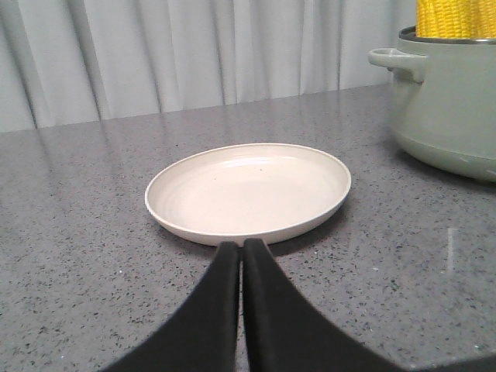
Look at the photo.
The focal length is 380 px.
Q: Taking the pot at pixel 443,118 as the fixed target, in which direction, right or left, must the white plate at pixel 269,191 travel within the frame? Format: JSON
A: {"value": "right"}
Q: Measured from the white plate at pixel 269,191, is the pot at pixel 443,118 up or down in the camera frame? Format: JSON
A: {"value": "up"}
